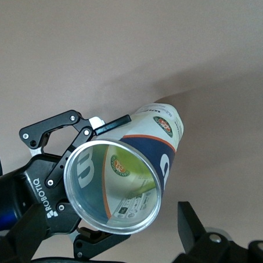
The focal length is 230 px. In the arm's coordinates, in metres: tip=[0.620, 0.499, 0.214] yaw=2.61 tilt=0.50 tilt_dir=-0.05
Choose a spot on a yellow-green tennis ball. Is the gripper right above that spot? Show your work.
Yellow-green tennis ball: pixel (133, 169)
Where the gripper would land: (125, 188)
Error right in the picture ≈ 0.001 m
Error up in the picture ≈ 0.011 m
Picture right, in the arm's axes = (cos(yaw), sin(yaw)) = (cos(2.61), sin(2.61)) = (-0.862, 0.507)
Picture up, in the arm's axes = (-sin(yaw), cos(yaw)) = (-0.507, -0.862)
Move = error right × picture right + error up × picture up = 0.001 × (-0.862, 0.507) + 0.011 × (-0.507, -0.862) = (-0.006, -0.009) m
New position = tip + move = (0.620, 0.499) + (-0.006, -0.009) = (0.614, 0.490) m
Length of the move = √((-0.006)² + (-0.009)²) = 0.011 m
Lined up (within 0.02 m)? 0.011 < 0.02, so yes
